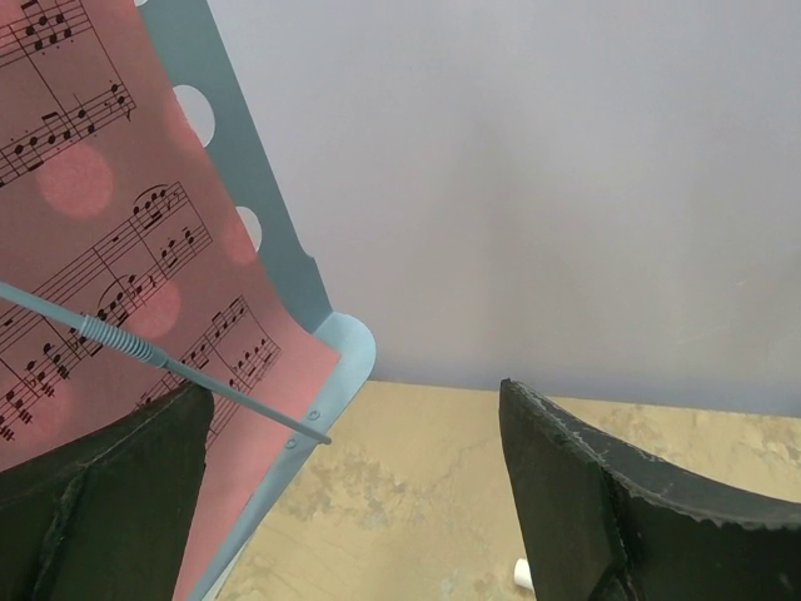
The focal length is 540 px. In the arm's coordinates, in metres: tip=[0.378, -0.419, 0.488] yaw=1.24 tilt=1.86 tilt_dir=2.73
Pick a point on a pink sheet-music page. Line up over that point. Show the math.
Pink sheet-music page: pixel (26, 162)
Where the gripper would land: below the image
Error right in the image ≈ -0.066 m
Error up in the image ≈ 0.023 m
Image right, in the arm's axes = (cos(yaw), sin(yaw)) = (cos(1.24), sin(1.24)) = (0.325, 0.946)
Image up, in the arm's axes = (-sin(yaw), cos(yaw)) = (-0.946, 0.325)
Move = error right × image right + error up × image up = -0.066 × (0.325, 0.946) + 0.023 × (-0.946, 0.325) = (-0.043, -0.055) m
New position = tip + move = (0.378, -0.419) + (-0.043, -0.055) = (0.335, -0.474) m
Distance to move = √((-0.043)² + (-0.055)²) = 0.070 m
Lined up before the move (within 0.02 m)? 0.070 ≥ 0.02, so no
